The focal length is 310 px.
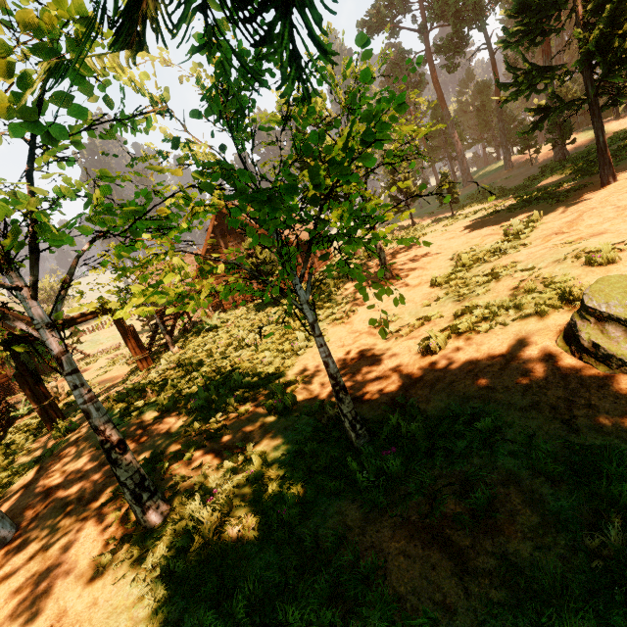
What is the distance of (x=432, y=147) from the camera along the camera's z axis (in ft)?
143

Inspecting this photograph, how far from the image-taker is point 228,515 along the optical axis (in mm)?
4223

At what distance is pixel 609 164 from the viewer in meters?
10.2

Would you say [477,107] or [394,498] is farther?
[477,107]

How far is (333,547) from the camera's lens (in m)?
3.18

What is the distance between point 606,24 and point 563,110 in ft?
8.02

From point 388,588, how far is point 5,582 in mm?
5744

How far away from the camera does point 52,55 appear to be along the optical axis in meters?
2.62

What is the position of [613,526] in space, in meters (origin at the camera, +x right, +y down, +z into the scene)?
(2.43, 1.72, 2.53)

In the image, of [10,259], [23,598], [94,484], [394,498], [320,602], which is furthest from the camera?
[94,484]

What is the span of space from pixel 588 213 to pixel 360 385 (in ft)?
27.7

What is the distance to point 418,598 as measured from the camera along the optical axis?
8.48 ft

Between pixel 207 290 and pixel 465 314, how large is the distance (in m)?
5.77

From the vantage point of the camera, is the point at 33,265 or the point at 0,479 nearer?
the point at 33,265

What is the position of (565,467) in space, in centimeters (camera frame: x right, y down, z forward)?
(254, 155, 316)

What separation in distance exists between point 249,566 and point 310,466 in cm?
147

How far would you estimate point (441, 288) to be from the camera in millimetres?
9289

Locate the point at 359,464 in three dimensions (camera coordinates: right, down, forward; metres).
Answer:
(0.58, 1.94, 4.02)

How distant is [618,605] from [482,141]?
5872 cm

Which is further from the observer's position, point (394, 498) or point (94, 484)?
point (94, 484)

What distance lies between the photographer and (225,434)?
21.5ft

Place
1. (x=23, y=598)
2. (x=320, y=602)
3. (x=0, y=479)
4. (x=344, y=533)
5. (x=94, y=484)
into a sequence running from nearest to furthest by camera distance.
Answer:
1. (x=320, y=602)
2. (x=344, y=533)
3. (x=23, y=598)
4. (x=94, y=484)
5. (x=0, y=479)

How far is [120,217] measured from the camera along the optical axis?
580 centimetres
